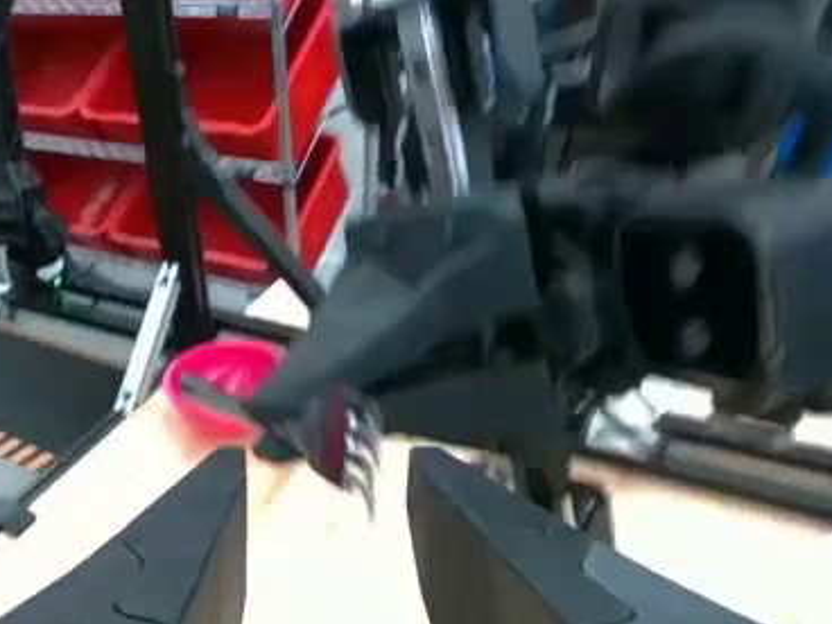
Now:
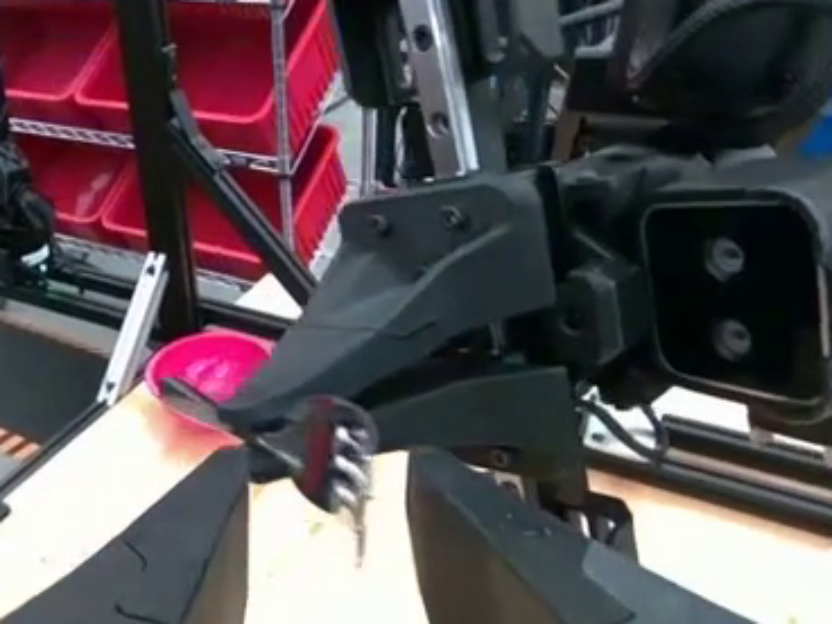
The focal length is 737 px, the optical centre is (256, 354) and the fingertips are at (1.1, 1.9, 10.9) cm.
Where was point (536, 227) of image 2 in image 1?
[521, 239]
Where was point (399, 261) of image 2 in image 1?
[400, 269]
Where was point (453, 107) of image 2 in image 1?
[448, 135]
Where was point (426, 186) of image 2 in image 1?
[423, 209]
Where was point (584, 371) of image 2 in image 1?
[565, 365]
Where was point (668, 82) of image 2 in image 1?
[631, 112]
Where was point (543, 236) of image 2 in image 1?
[527, 246]
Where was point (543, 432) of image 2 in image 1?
[529, 420]
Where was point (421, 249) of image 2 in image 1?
[420, 259]
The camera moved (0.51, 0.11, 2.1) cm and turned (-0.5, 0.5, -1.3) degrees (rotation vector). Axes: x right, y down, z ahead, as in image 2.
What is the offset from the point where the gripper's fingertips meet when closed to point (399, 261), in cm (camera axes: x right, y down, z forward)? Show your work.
Same point in image 1: (400, 269)
Lens distortion: small, but the parallax is too slight for a reliable depth
Depth by eye ≈ 17.8 cm
Right of the camera = (x - centre x) * depth / focal length = (399 - 256) * 17.8 / 737 = 3.5 cm
Down from the camera = (y - centre y) * depth / focal length = (261 - 354) * 17.8 / 737 = -2.2 cm
From the fingertips = (right, down, depth) - fingertips = (3.5, -2.2, 17.8) - (1.1, 1.9, 10.9) = (2.4, -4.1, 6.9) cm
Would the fingertips close on that exact spot? no
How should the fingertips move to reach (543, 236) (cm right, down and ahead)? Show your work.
Same point in image 1: (527, 246)
Lens distortion: small, but the parallax is too slight for a reliable depth
Depth by eye ≈ 15.5 cm
Right of the camera = (x - centre x) * depth / focal length = (543 - 256) * 15.5 / 737 = 6.0 cm
Down from the camera = (y - centre y) * depth / focal length = (236 - 354) * 15.5 / 737 = -2.5 cm
From the fingertips = (right, down, depth) - fingertips = (6.0, -2.5, 15.5) - (1.1, 1.9, 10.9) = (4.9, -4.4, 4.6) cm
Would the fingertips close on that exact spot? no
